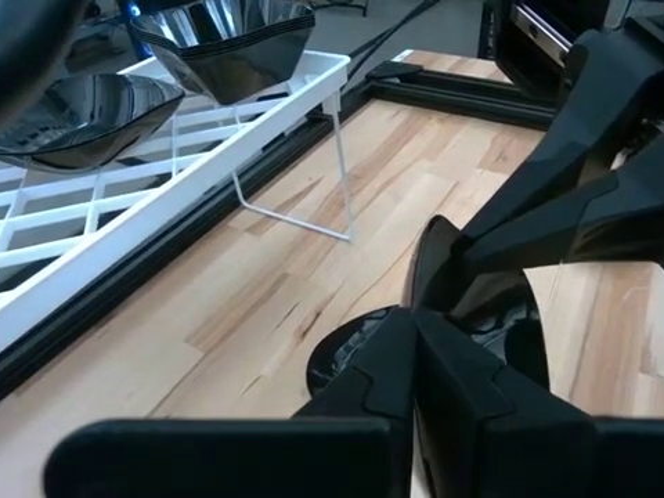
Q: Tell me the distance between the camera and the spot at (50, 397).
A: Approximately 313 millimeters.
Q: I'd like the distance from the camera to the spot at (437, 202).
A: Approximately 425 millimeters.
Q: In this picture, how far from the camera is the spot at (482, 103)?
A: Approximately 536 millimeters.
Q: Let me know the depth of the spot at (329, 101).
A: Approximately 305 millimeters.
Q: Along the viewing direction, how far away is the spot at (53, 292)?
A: Approximately 170 millimeters.
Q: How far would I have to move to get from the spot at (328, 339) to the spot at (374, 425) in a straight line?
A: Approximately 256 millimeters.
